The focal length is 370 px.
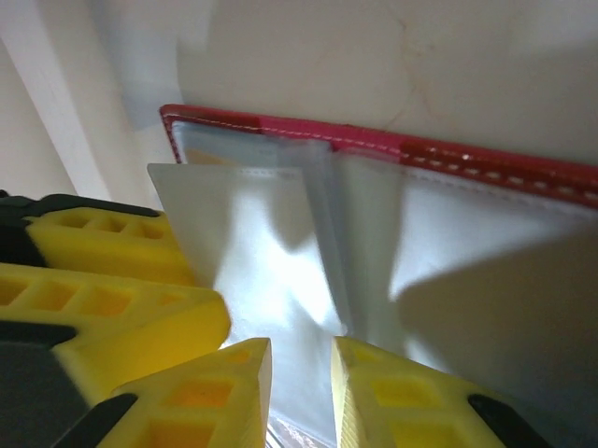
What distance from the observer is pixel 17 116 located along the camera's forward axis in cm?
51.9

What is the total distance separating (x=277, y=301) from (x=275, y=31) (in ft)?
0.221

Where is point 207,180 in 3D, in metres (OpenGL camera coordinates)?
(-0.023, 0.011, -0.093)

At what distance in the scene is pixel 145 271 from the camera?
0.385 feet

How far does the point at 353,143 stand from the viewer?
73 millimetres

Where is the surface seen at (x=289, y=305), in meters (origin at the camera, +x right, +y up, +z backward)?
(-0.002, -0.022, -0.100)

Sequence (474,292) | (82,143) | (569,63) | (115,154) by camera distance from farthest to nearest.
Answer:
(82,143)
(115,154)
(474,292)
(569,63)

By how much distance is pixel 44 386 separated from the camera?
0.077 m

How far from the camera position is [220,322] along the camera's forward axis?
0.101 metres

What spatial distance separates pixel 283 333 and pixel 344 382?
0.126 ft

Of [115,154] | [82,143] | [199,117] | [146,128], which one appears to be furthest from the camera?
[82,143]

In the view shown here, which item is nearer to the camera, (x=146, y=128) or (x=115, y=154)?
(x=146, y=128)

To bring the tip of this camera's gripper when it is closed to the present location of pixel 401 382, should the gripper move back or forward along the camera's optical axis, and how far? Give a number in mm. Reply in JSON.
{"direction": "back", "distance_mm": 23}

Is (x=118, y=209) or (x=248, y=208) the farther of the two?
(x=118, y=209)

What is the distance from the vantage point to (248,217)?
9.0cm

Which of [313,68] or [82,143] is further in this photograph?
[82,143]

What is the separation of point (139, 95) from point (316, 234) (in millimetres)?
127

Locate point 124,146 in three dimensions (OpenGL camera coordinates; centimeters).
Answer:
(-10.7, 4.8, -22.6)

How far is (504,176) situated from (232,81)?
0.246 feet

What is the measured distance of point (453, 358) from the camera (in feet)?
0.261

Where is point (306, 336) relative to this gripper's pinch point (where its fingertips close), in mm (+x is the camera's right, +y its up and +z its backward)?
(1, 2, -10)

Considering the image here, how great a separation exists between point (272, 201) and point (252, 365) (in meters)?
0.035

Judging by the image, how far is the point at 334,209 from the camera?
0.265 ft

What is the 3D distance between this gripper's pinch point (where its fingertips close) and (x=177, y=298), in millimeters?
36

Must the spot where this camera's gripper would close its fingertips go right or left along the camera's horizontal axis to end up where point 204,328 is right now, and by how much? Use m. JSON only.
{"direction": "left", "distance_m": 0.026}

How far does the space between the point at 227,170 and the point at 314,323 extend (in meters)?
0.046

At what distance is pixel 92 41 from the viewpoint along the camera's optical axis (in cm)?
18.4
